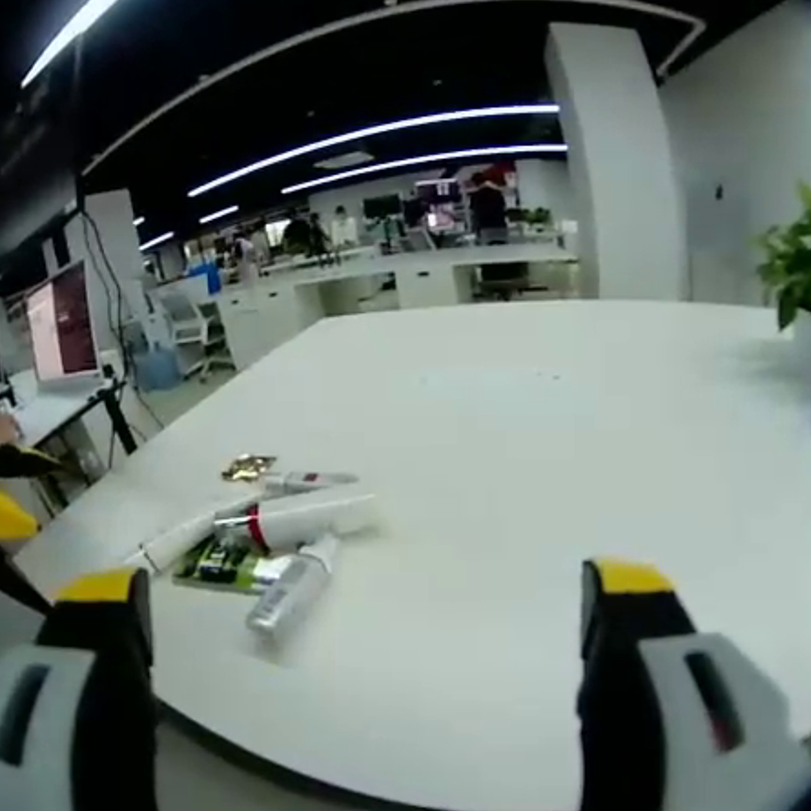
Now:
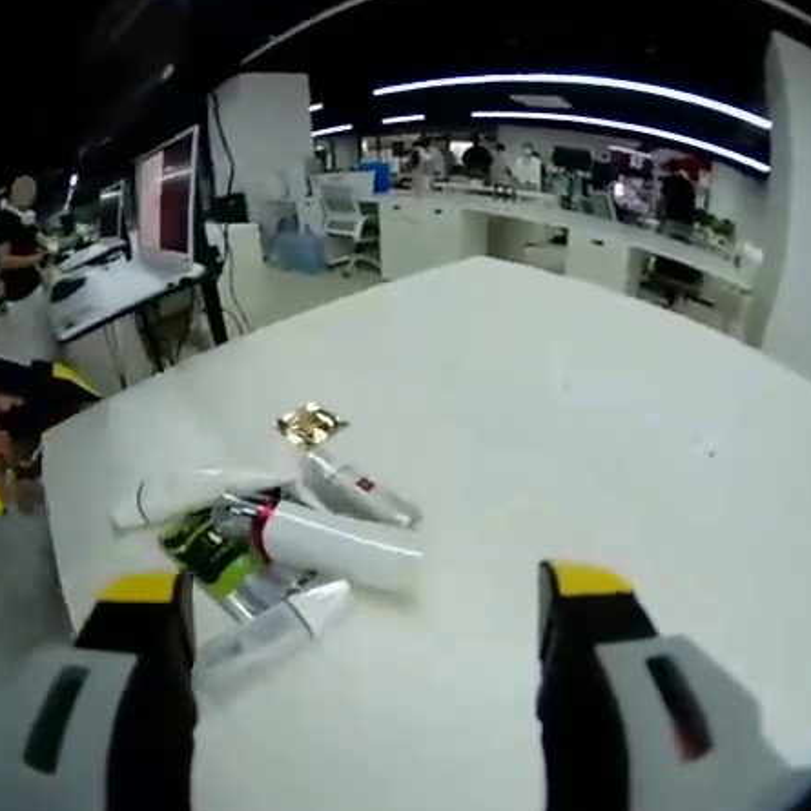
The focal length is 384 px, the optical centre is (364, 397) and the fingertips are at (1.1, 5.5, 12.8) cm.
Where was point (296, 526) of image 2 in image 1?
[281, 509]
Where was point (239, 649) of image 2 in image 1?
[282, 593]
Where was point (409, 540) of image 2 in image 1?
[360, 490]
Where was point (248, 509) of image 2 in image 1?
[241, 519]
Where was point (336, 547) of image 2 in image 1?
[314, 514]
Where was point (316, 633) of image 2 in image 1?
[328, 568]
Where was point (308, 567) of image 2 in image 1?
[298, 539]
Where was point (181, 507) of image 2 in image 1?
[181, 548]
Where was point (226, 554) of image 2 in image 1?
[234, 560]
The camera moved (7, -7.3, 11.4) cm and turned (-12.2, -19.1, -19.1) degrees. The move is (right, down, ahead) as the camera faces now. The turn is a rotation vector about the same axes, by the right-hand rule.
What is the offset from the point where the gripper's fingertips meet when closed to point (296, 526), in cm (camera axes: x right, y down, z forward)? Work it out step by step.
Match in image 1: (281, 509)
Lens distortion: small
Corrected for the turn = (281, 509) rotated by (12.2, 19.1, 19.1) degrees = (392, 413)
Parallax in y = 413 - 526 = -113 px
Pixels from centre = 413 - 397 = 16 px
Depth = (focal length * move down - pixels from centre * move ahead) / parallax = (384 * (-7.3) - 16 * 11.4) / (-113) = (-2803.2 - 182.4) / (-113) = -2985.6 / (-113) = 26.4 cm
Right of the camera ≈ -4.9 cm
Down from the camera ≈ 9.4 cm
Offset = (right, down, depth) - fingertips = (-4.9, 9.4, 26.4) - (1.1, 5.5, 12.8) = (-6.0, 3.9, 13.6) cm
Would closing now pinch that exact spot? no
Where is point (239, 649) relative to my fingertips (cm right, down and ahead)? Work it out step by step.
Match in image 1: (282, 593)
Lens distortion: too large to triangulate
Depth by eye ≈ 18.5 cm
Right of the camera ≈ -7.5 cm
Down from the camera ≈ 15.2 cm
Offset = (right, down, depth) - fingertips = (-7.5, 15.2, 18.5) - (1.1, 5.5, 12.8) = (-8.6, 9.7, 5.7) cm
Would closing now pinch that exact spot? no
